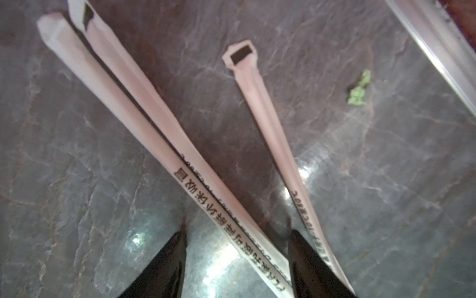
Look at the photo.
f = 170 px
1. Please report the distance between the lens and the green scrap @ (359, 90). (Unit: millimeters)
84 millimeters.
2. How much distance separates the camera from point (108, 87), in millimeters?
81 millimeters.
3. Estimate the distance from the camera to point (274, 246). (Unit: millimeters)
98 millimeters.
